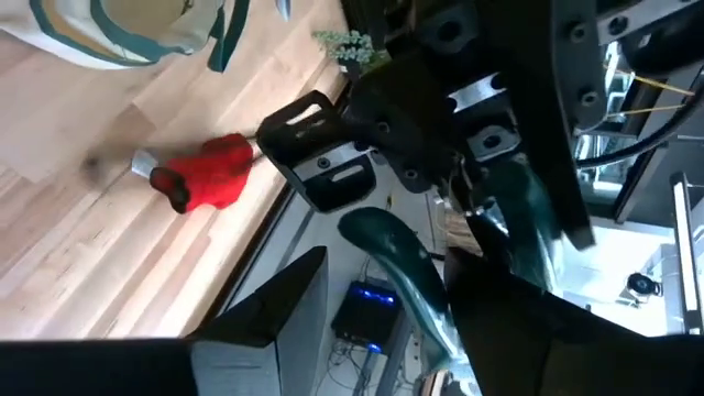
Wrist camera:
What's the fingertip-to-target distance if the target is the red glove? About 13.8 inches.
